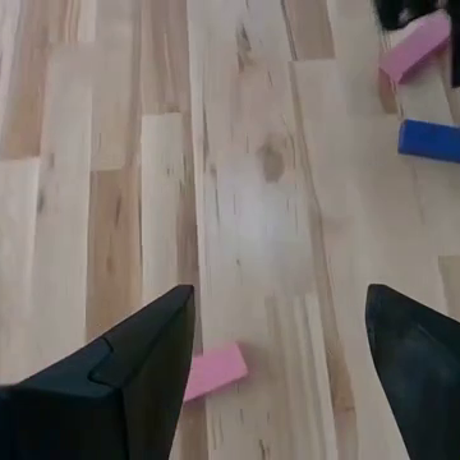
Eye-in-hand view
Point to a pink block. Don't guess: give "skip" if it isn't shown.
(212, 371)
